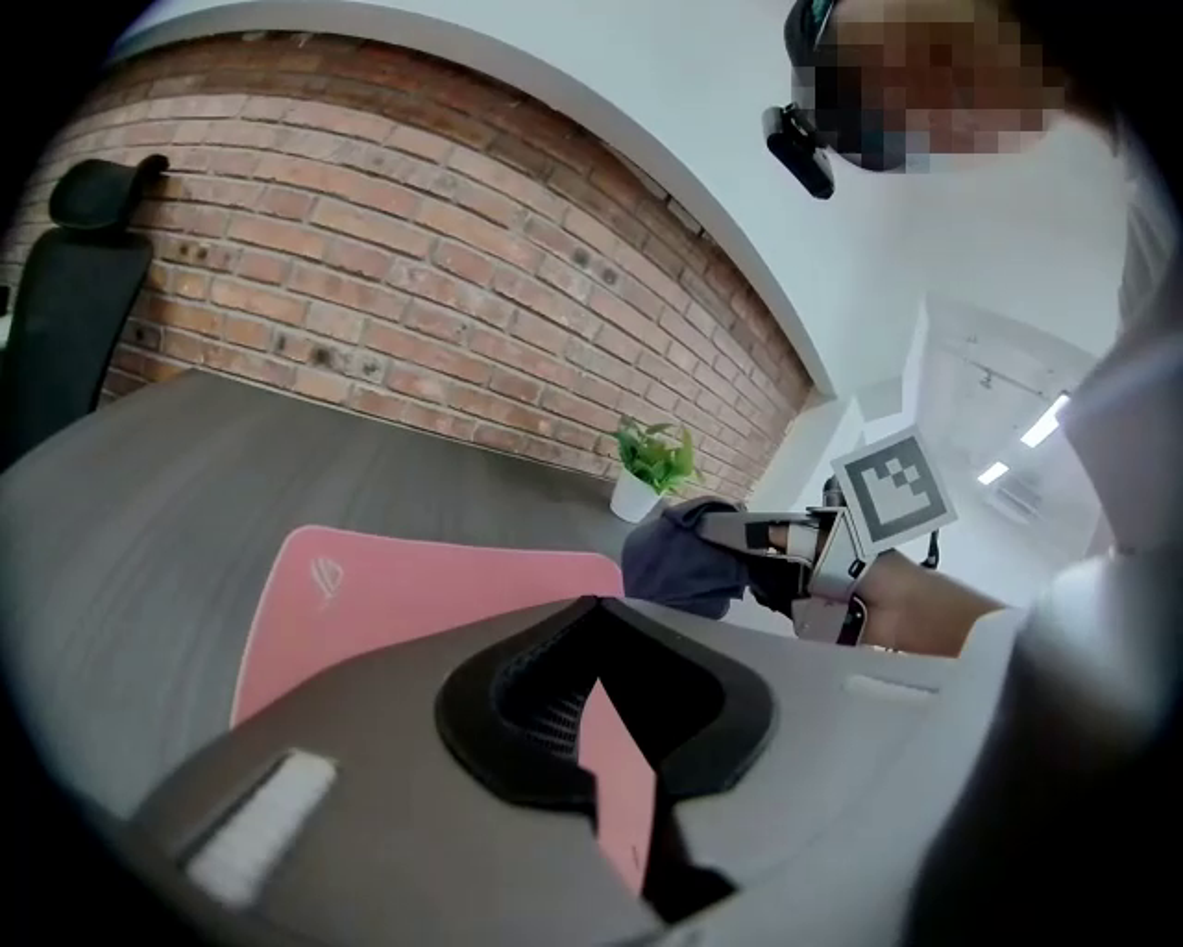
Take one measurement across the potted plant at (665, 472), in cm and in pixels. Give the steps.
Real size ≈ 14.4 cm
Opposite edges: (622, 469), (693, 474)
Apparent size = √((693 - 622)² + (474 - 469)²) = 71 px
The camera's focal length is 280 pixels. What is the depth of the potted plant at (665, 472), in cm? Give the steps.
Depth = focal length × real size / apparent size = 280 × 14.4 / 71 = 56.8 cm
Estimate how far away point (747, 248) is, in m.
0.494
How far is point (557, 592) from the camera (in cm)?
30.7
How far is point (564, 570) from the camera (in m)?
0.349
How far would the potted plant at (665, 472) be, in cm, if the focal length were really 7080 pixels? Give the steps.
Depth = focal length × real size / apparent size = 7080 × 14.4 / 71 = 1435.9 cm
